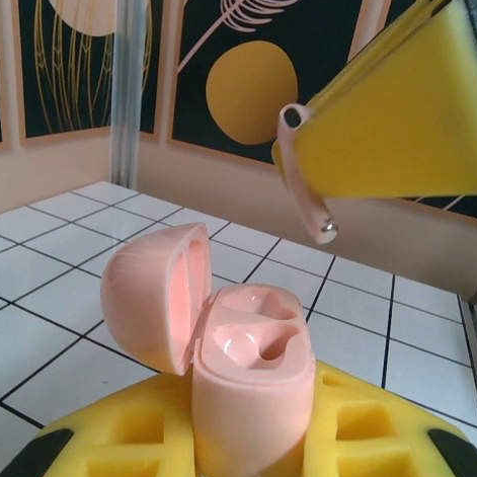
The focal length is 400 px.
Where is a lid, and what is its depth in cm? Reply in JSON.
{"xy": [155, 284], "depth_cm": 6.6}
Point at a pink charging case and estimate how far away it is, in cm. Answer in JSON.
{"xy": [243, 336], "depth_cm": 7.4}
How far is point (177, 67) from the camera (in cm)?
76.0
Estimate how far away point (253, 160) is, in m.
0.766
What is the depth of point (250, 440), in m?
0.060
